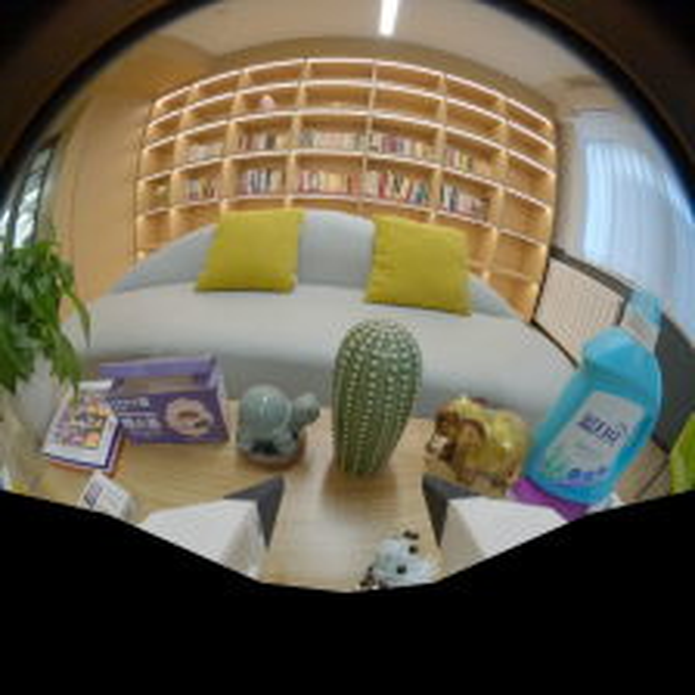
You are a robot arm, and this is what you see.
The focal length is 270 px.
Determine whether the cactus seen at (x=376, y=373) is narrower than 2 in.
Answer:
No.
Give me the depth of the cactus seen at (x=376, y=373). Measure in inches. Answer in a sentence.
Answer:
The distance from the camera to the cactus seen at (x=376, y=373) is 8.8 in.
